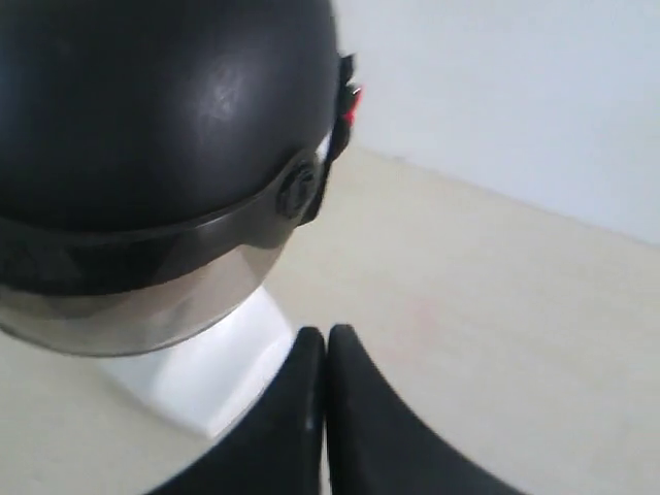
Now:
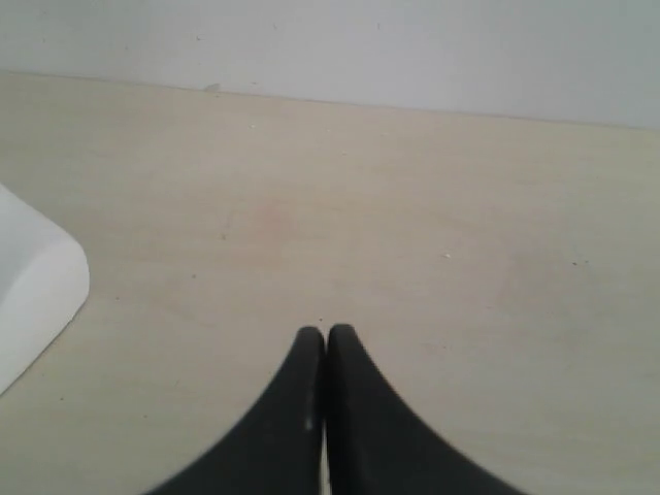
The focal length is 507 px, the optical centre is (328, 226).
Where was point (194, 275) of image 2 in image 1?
hidden
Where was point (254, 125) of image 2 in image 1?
[429, 212]
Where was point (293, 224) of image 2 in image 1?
[444, 330]
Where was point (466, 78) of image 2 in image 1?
[640, 213]
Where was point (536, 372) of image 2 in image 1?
out of view
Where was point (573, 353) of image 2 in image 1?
out of view
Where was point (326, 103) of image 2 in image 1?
[497, 199]
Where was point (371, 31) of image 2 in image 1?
[556, 155]
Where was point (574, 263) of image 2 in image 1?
out of view
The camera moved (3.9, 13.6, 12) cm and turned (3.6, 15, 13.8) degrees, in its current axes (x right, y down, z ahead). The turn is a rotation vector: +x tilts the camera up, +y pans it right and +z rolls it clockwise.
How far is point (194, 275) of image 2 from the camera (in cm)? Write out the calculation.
Same point in image 1: hidden, so can't triangulate
Depth by eye ≈ 39.3 cm
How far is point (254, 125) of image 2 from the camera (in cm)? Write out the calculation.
Same point in image 1: (429, 212)
Lens distortion: small
With the camera's turn undone = (429, 212) rotated by (-3.6, -15, -13.8) degrees = (294, 236)
Disparity in y = 236 - 125 = 111 px
Pixels from centre = 236 - 226 = 10 px
Depth = (focal length · move down - pixels from centre · move ahead) / disparity = (507 · 13.6 - 10 · 12) / 111 = (6895.2 - 120) / 111 = 6775.2 / 111 = 61.0 cm
